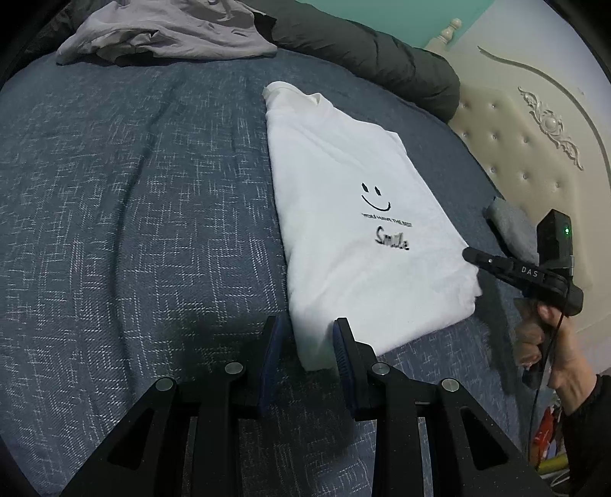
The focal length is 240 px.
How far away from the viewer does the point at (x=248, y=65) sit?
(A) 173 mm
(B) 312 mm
B
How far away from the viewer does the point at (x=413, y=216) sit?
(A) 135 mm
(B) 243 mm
B
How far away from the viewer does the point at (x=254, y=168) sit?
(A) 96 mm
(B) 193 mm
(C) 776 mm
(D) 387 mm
B
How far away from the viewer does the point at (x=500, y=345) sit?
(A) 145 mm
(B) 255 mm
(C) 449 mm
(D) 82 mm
B
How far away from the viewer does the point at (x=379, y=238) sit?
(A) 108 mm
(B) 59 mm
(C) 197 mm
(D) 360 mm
C
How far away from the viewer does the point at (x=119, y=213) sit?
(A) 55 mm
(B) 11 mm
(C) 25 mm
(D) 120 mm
D
